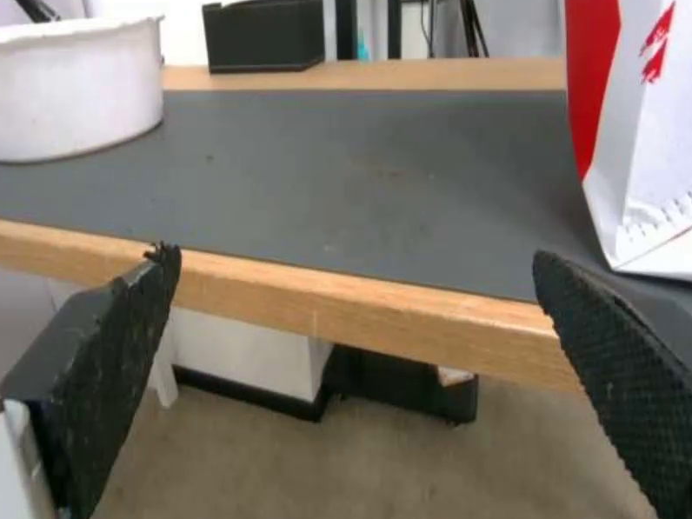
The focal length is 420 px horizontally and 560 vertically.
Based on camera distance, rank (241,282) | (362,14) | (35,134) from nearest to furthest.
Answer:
1. (241,282)
2. (35,134)
3. (362,14)

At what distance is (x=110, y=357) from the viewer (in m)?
0.086

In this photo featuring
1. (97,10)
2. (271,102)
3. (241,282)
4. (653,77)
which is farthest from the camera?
(97,10)

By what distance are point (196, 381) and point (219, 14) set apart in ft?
2.985

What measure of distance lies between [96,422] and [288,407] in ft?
3.985

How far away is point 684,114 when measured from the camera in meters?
0.198

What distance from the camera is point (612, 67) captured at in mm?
208

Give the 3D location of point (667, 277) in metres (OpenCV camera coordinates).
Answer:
(0.161, 0.007, 0.220)

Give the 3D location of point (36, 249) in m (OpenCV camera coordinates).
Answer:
(-0.245, -0.006, 0.321)

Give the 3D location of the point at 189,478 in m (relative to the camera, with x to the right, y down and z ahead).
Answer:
(-0.423, 0.442, 1.115)

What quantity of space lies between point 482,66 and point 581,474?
0.807 meters

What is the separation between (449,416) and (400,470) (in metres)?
0.199

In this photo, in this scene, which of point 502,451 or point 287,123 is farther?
point 502,451

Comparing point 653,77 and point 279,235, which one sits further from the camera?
point 279,235

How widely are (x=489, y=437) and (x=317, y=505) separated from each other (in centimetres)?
47.8

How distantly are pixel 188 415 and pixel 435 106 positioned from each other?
108.8 cm

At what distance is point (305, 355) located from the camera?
119.6 centimetres

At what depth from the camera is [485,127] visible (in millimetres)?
424

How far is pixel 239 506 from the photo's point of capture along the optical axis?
41.29 inches

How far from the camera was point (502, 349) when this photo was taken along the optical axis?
0.724 feet

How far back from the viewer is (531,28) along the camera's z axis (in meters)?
2.636

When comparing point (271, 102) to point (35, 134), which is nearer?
point (35, 134)

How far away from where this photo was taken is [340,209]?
306 mm
